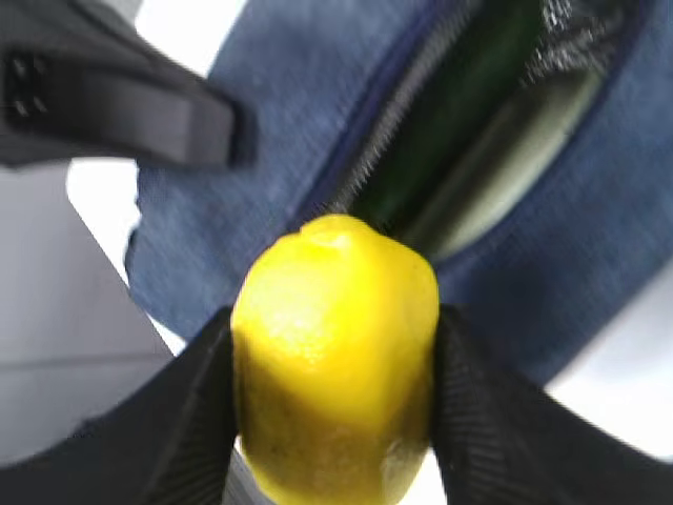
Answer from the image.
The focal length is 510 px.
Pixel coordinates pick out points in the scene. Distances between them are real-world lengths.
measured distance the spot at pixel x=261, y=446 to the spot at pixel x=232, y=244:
8.5 cm
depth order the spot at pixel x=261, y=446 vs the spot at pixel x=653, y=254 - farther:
The spot at pixel x=653, y=254
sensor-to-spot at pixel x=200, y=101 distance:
15.9 cm
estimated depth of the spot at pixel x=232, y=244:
17.7 cm
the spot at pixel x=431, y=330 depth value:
11.0 cm
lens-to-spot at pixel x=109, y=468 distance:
6.3 cm
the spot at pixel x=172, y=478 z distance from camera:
7.3 cm
